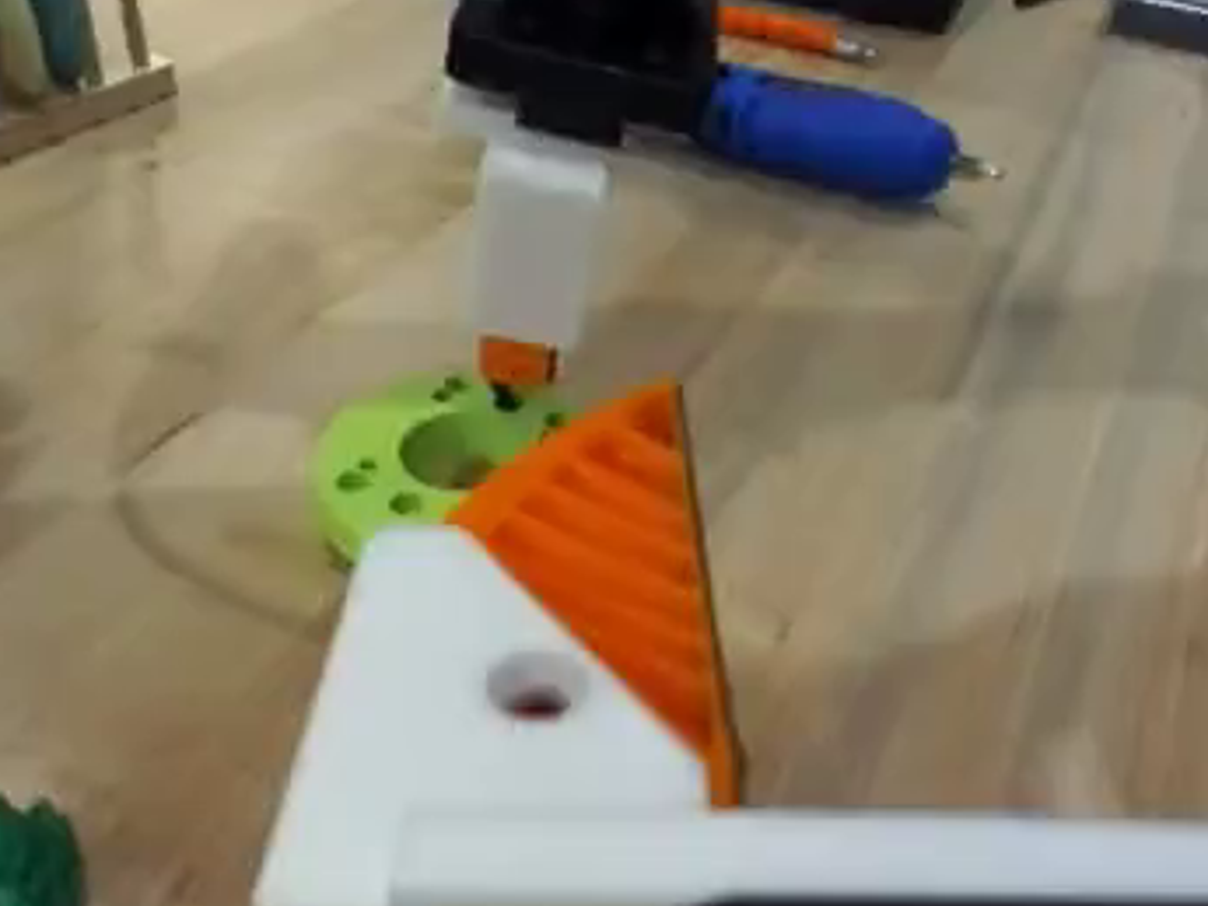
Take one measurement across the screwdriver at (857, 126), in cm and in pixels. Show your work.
Actual size: about 4.6 cm
Edge pixels: (841, 189), (866, 91)
Size in pixels = sqrt((866 - 841)^2 + (189 - 91)^2) = 101 px
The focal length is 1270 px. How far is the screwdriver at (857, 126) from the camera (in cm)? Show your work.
Depth = focal length * actual size / size in pixels = 1270 * 4.6 / 101 = 57.8 cm
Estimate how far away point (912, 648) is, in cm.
37.7
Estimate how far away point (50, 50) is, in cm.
55.5
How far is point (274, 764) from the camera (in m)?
0.326
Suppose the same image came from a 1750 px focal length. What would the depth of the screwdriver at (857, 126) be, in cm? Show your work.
Depth = focal length * actual size / size in pixels = 1750 * 4.6 / 101 = 79.7 cm
